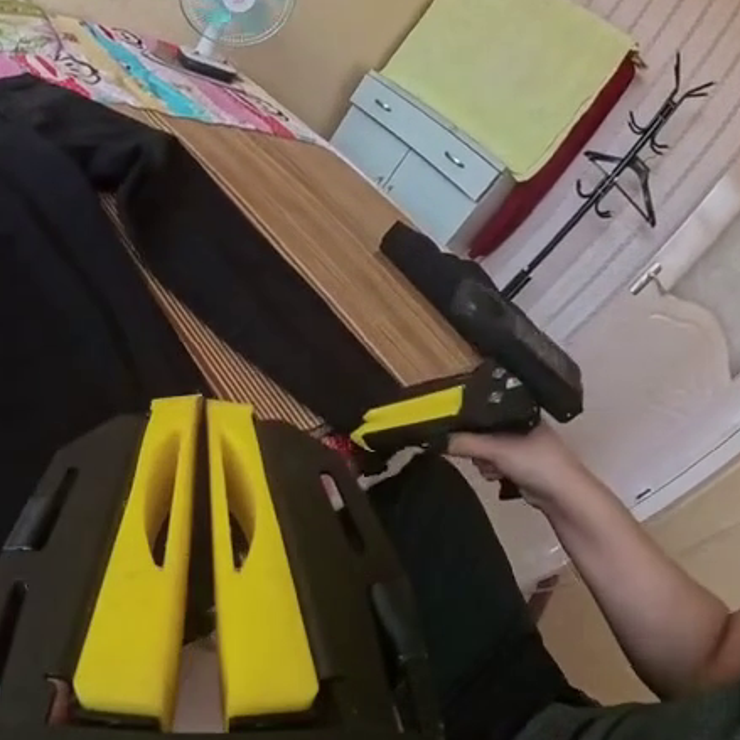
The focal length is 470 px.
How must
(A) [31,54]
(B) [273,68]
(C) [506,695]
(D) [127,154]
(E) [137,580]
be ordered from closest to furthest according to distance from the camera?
(E) [137,580]
(C) [506,695]
(D) [127,154]
(A) [31,54]
(B) [273,68]

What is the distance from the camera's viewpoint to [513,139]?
6.646 ft

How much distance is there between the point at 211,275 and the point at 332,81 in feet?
6.642

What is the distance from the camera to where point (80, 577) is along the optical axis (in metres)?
0.061

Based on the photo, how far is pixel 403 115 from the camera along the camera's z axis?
2.112 m

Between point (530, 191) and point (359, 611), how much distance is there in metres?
2.433

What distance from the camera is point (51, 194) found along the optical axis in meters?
0.432

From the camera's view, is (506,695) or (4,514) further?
(506,695)

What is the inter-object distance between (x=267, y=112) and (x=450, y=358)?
98.9 centimetres

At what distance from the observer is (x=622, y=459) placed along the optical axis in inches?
91.62

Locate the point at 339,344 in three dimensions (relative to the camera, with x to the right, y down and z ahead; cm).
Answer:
(-4.0, -3.5, 65.3)

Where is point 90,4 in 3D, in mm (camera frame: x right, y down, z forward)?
(-787, -1252, 1116)

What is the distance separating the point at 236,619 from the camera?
0.065 meters

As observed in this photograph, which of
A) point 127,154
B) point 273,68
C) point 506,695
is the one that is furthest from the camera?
point 273,68

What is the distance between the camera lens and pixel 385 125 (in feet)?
7.102

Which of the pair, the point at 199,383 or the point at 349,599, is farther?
the point at 199,383

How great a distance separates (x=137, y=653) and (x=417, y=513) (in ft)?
1.798

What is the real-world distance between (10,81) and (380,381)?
0.873 m

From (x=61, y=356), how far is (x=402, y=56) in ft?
8.064

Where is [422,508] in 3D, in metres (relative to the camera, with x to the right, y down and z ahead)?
(0.070, 0.167, 0.584)

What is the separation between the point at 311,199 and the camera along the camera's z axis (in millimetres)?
992

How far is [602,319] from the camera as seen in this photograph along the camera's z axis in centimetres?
228.8

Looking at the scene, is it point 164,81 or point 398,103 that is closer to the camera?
point 164,81
